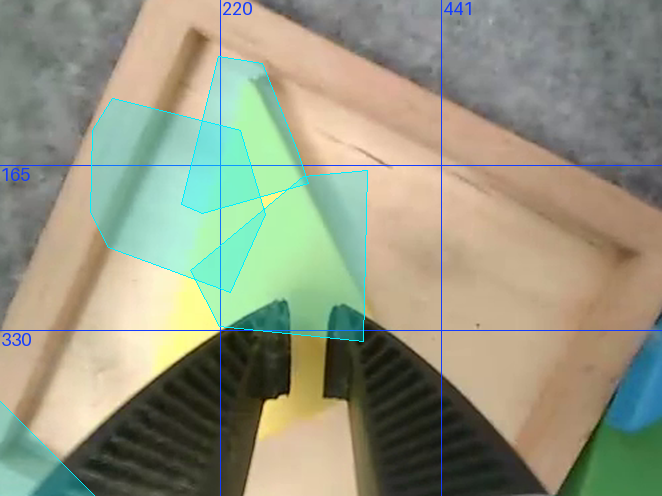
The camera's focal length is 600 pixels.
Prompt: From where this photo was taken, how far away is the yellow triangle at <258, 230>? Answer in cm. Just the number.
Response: 13.1

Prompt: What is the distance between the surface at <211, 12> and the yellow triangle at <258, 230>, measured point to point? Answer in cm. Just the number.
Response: 4.5

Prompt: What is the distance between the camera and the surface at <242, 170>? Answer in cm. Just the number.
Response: 12.9

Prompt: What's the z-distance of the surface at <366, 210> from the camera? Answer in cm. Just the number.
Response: 13.2

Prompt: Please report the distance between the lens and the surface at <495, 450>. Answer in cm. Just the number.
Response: 8.9

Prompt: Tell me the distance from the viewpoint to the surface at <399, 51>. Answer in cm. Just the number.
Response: 12.9

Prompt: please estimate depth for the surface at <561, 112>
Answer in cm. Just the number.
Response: 13.1

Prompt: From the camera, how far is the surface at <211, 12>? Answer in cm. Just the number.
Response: 11.8

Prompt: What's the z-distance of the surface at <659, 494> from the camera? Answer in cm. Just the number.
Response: 13.5

